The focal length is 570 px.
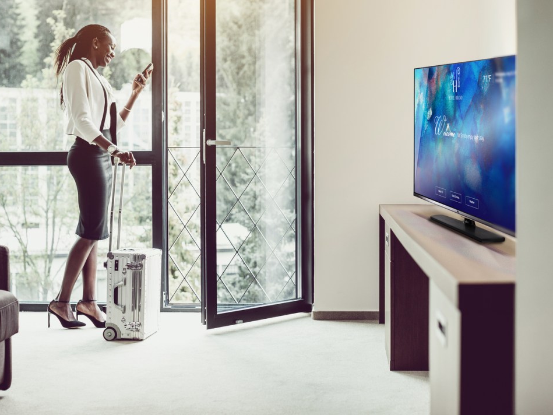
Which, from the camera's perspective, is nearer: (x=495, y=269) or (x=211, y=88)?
(x=495, y=269)

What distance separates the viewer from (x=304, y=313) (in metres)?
3.43

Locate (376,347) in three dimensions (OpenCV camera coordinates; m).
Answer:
(0.48, 0.67, 2.77)

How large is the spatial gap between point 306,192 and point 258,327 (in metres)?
0.84

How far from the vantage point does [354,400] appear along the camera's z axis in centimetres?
213

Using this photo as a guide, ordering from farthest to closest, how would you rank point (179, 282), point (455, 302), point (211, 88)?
point (179, 282) → point (211, 88) → point (455, 302)

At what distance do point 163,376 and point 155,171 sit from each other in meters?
1.48

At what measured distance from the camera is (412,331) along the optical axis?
243 centimetres

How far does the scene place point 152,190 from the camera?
3521 millimetres

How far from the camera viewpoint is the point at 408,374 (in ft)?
7.89

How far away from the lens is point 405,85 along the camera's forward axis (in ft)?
10.7

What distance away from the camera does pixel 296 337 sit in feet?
9.68

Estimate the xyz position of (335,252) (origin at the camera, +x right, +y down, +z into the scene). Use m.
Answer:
(0.34, 0.26, 3.31)

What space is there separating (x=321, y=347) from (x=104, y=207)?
4.64 feet

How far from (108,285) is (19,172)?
1139 millimetres

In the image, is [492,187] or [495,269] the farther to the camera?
[492,187]

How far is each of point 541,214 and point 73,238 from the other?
292cm

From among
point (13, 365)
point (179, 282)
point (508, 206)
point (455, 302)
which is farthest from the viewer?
point (179, 282)

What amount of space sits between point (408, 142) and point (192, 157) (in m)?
1.33

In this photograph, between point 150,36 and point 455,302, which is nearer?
point 455,302

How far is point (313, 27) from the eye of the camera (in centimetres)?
333

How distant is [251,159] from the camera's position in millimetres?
3286

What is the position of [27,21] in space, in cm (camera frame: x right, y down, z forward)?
(-152, -113, 348)
